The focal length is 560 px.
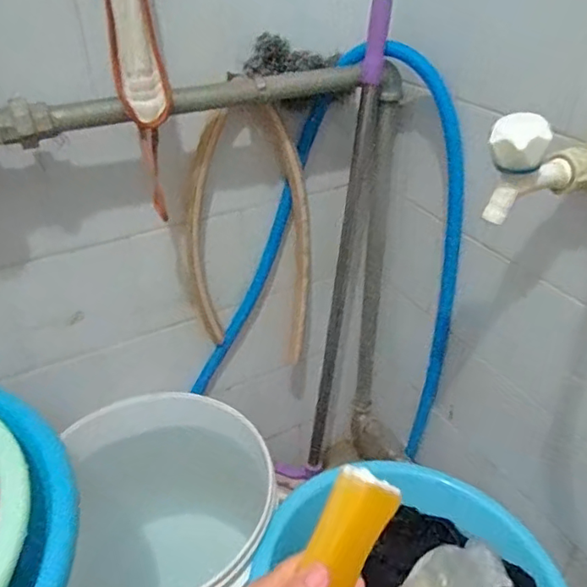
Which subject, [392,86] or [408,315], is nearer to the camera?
[392,86]

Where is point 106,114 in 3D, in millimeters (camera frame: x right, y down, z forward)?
(-185, -178, 554)

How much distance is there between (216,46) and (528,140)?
1.291 feet

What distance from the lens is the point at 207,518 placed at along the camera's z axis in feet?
2.926

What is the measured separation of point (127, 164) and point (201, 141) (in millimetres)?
90

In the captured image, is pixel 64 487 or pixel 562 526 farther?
pixel 562 526

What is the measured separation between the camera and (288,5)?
657 mm

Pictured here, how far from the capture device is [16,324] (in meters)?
0.672

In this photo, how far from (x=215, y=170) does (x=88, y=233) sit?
17.2 cm

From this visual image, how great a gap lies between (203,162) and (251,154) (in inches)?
3.27

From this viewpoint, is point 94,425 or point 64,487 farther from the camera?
point 94,425

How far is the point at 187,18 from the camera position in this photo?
61.0 centimetres

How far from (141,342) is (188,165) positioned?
252mm

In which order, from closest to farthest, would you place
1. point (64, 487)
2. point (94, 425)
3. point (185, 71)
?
point (64, 487) → point (185, 71) → point (94, 425)

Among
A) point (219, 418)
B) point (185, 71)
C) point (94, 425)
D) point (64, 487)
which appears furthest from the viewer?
point (219, 418)

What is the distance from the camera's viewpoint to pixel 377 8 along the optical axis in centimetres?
60.6

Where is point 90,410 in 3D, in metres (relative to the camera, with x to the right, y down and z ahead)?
(-0.275, 0.158, 0.755)

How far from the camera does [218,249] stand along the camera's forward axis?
0.771 meters

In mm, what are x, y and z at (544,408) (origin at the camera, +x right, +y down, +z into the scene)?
(293, 135, 653)

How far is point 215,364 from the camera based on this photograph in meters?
0.820

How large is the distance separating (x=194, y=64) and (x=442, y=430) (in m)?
0.611

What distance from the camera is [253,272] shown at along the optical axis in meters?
0.796

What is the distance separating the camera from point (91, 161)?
0.629m
